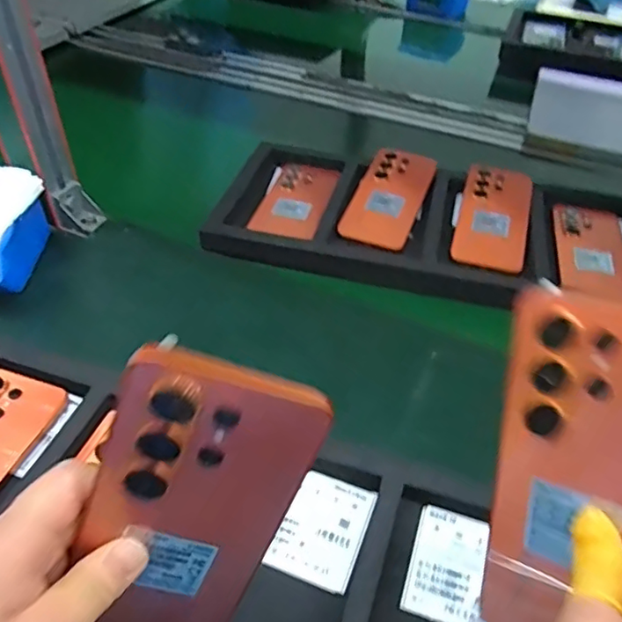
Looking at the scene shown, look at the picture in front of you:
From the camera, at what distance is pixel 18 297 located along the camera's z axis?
55.2 cm

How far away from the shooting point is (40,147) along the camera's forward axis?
57.7cm

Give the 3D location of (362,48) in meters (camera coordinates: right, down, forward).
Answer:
(0.121, -0.616, 1.344)

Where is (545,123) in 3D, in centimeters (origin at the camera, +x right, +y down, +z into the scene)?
(37.0, -29.6, 89.0)

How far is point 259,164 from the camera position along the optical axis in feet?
2.368

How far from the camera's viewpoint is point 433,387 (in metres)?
0.479

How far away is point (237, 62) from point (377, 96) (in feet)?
0.885

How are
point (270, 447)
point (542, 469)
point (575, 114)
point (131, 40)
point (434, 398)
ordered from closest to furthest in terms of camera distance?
point (270, 447) → point (542, 469) → point (434, 398) → point (575, 114) → point (131, 40)

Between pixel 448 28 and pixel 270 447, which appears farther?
pixel 448 28

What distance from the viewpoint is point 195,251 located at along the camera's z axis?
0.596 metres

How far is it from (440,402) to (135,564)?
0.295 m

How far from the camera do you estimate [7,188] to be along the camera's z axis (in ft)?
1.800

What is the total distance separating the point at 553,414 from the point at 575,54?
3.463 feet

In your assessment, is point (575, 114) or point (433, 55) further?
point (433, 55)

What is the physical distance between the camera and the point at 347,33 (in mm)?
1338

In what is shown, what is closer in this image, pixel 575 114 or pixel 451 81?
pixel 575 114

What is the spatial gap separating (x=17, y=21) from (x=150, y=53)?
1.943 ft

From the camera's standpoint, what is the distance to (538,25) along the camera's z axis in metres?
1.129

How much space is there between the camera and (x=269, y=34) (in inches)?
56.11

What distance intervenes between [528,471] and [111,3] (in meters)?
1.314

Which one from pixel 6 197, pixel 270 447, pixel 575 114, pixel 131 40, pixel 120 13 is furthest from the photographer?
pixel 120 13

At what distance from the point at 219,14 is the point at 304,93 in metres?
0.671

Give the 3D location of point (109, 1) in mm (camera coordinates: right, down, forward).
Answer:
(-426, -655, 1232)
